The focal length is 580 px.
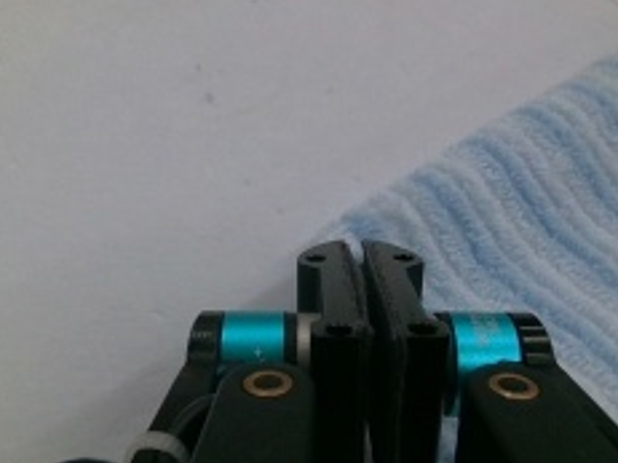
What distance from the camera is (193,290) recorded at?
119mm

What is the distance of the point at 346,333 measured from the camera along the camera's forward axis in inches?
3.15

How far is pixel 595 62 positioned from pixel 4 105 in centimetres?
16.5

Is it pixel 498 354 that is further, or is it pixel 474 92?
pixel 474 92

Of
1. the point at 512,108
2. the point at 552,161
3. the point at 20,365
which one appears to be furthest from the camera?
the point at 512,108

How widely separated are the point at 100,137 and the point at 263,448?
104mm

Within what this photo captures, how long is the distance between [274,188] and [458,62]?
0.255ft

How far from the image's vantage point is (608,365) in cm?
10.4

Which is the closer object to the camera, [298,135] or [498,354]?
[498,354]

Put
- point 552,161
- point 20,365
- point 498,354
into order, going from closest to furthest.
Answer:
point 498,354 → point 20,365 → point 552,161

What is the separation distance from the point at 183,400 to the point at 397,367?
0.094ft

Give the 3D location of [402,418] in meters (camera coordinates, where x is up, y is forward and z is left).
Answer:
(-0.025, 0.078, -0.013)

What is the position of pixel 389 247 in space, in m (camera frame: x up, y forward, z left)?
(-0.003, 0.101, -0.014)

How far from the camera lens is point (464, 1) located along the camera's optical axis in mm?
199

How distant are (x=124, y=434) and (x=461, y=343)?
0.061 meters

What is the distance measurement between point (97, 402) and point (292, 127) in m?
0.083

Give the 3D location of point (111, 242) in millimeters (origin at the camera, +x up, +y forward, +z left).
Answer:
(-2, 124, 43)

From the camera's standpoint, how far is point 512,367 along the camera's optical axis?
7.4 centimetres

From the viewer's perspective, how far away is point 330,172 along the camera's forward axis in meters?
0.144

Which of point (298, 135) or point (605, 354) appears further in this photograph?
point (298, 135)

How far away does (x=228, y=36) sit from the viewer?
0.560 ft

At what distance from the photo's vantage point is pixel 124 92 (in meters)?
0.151

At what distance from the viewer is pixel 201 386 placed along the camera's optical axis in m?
0.076
